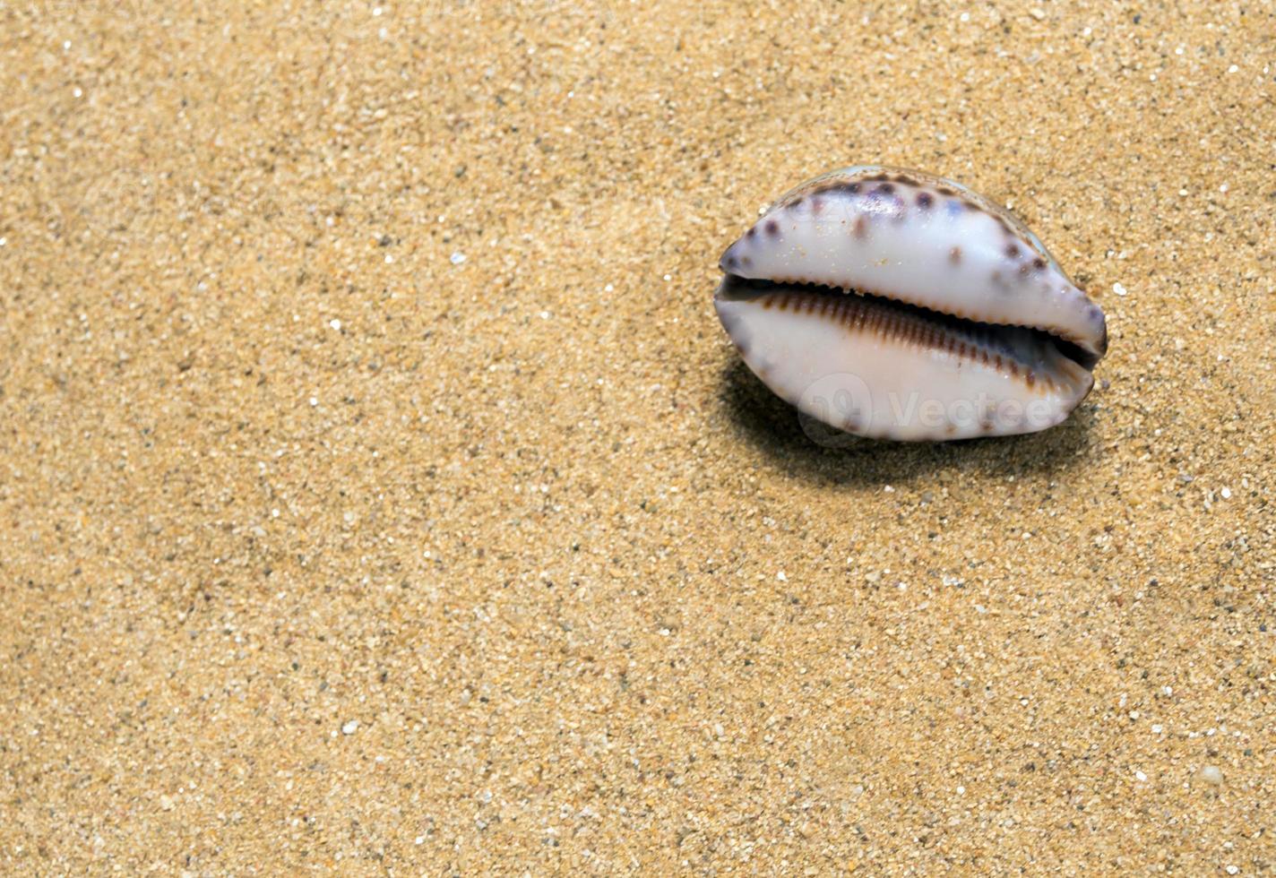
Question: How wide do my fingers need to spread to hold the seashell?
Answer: 49mm

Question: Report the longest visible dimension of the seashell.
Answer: 72mm

